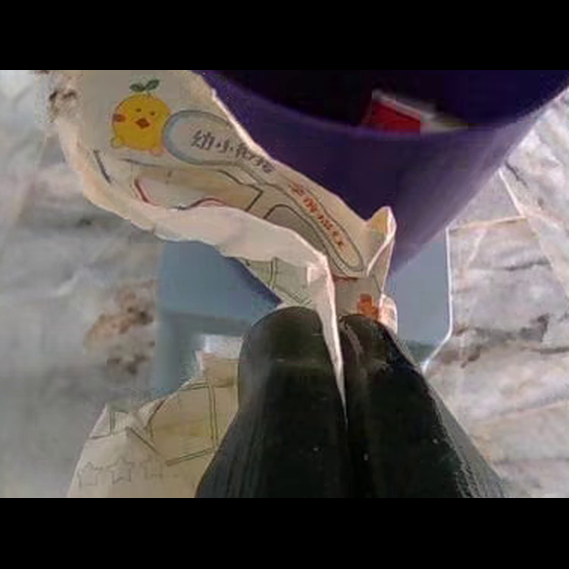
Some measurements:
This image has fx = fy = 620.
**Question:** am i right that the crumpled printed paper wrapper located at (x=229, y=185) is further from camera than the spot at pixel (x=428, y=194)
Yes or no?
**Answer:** no

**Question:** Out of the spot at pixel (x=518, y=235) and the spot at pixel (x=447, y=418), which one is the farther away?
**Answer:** the spot at pixel (x=518, y=235)

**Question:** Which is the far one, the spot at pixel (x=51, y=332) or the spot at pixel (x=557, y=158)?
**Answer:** the spot at pixel (x=557, y=158)

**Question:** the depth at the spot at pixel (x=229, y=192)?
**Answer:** 4.6 inches

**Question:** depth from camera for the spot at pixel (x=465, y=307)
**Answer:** 38.4 inches

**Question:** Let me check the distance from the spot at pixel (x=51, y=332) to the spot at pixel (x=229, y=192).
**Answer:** 33.1 inches

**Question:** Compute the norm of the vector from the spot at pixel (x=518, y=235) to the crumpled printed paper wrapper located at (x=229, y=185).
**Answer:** 40.3 inches

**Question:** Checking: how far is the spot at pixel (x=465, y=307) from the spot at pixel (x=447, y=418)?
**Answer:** 37.2 inches

